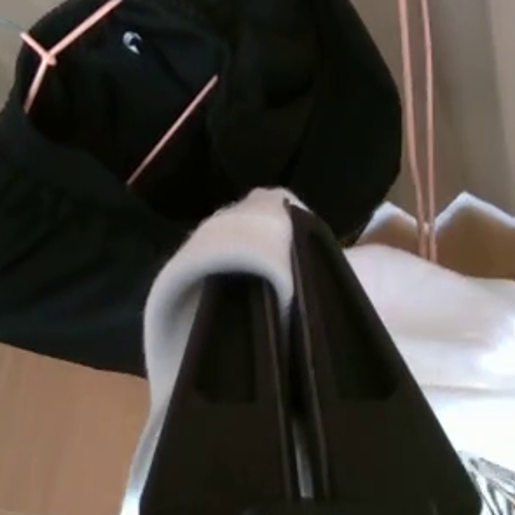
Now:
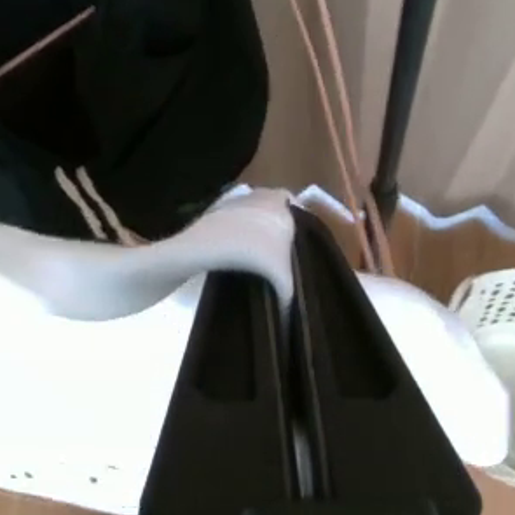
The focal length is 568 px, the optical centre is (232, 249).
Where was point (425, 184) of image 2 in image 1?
out of view
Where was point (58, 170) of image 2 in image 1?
hidden
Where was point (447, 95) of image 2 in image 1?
out of view
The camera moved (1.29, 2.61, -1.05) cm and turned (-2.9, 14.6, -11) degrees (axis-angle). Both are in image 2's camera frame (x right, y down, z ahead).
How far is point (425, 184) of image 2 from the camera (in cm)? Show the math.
Same point in image 1: out of view, so can't triangulate
Estimated depth ≈ 131.3 cm
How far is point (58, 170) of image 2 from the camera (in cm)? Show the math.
Same point in image 1: hidden, so can't triangulate
Estimated depth ≈ 52.6 cm
